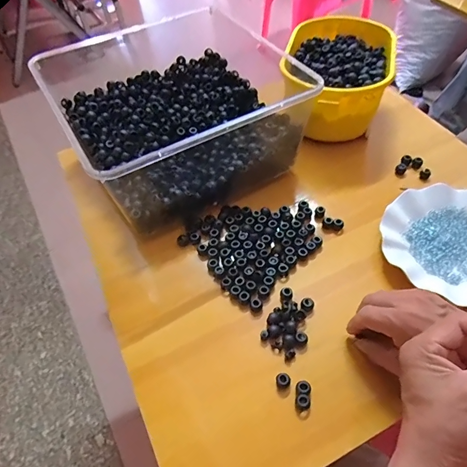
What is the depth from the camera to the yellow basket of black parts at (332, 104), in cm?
59.7
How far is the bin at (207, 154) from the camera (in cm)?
52.8
